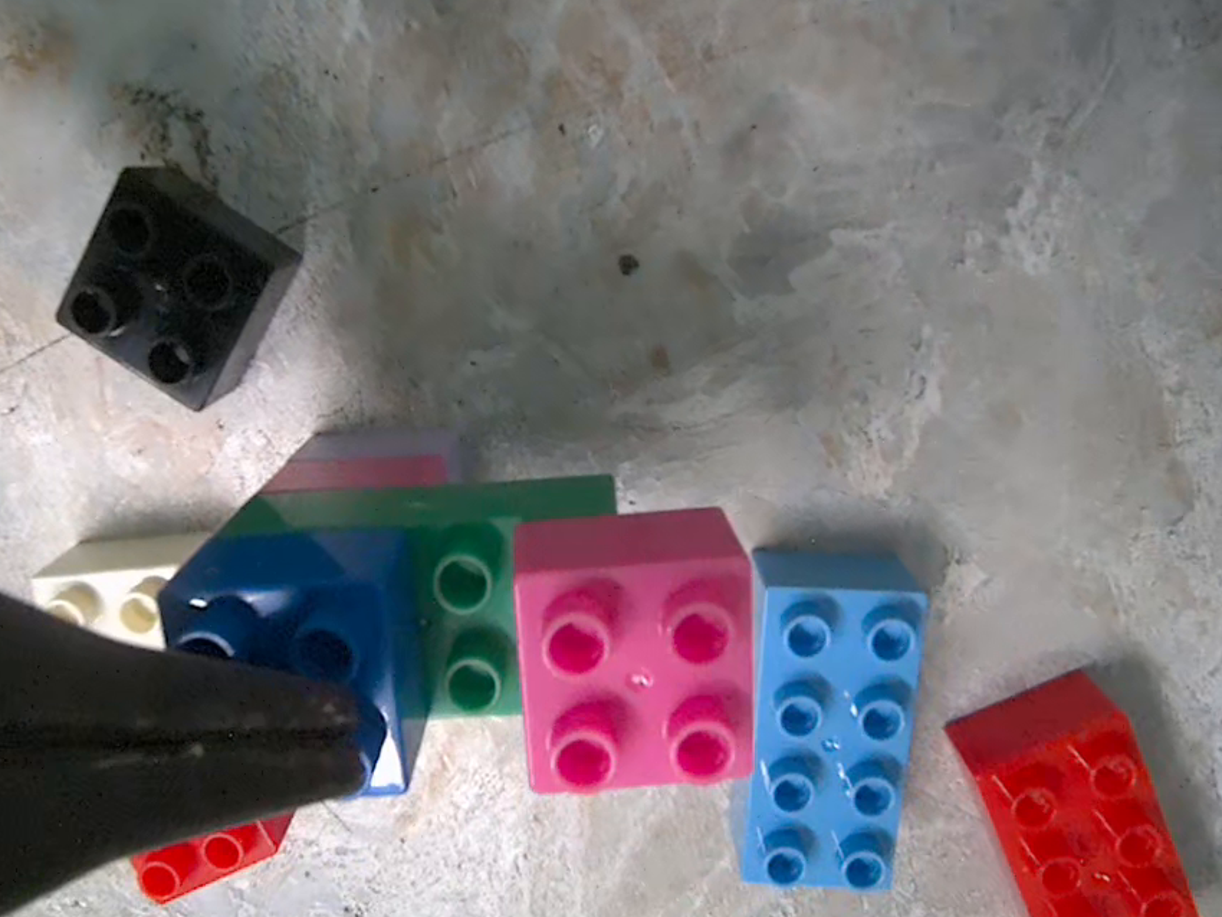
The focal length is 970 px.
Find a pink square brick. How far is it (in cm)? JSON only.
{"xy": [634, 592], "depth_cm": 12.6}
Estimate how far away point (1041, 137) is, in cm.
18.4
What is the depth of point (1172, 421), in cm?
19.7
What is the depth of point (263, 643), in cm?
13.2
